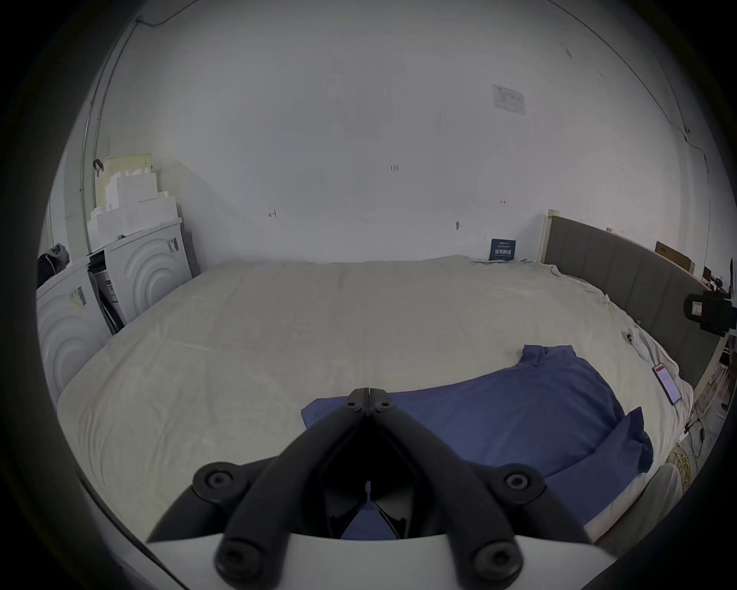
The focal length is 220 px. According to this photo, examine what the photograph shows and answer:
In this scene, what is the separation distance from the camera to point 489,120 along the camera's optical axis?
78.2cm

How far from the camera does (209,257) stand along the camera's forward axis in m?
1.140

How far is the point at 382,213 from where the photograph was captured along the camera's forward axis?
1039mm

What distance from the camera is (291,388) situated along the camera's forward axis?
1.221ft

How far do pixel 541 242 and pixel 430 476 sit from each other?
4.928 feet

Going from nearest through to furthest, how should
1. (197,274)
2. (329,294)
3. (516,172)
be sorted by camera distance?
(329,294), (516,172), (197,274)

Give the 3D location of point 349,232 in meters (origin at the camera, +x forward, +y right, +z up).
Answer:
(1.083, -0.101, 0.325)

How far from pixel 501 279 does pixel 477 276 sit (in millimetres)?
108

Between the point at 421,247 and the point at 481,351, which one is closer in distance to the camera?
the point at 481,351

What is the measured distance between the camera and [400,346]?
1.576ft

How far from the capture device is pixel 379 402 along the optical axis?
94 millimetres

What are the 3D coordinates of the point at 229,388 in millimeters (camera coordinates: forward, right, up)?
(355, -281, -186)

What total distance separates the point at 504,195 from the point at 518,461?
1220 mm

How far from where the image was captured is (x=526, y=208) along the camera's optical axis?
38.96 inches

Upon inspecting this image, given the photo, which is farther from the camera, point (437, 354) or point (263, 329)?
point (263, 329)

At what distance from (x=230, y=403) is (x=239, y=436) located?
7.9 centimetres

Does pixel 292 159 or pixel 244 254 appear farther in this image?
pixel 244 254

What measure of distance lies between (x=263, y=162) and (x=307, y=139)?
258 mm

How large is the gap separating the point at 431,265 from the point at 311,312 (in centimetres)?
61.1

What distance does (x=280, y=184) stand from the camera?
969mm

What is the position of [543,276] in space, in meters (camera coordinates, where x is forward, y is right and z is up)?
(0.811, 0.821, 0.089)

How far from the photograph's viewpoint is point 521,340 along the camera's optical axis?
0.463 meters

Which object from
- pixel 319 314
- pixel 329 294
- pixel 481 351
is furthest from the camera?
pixel 329 294
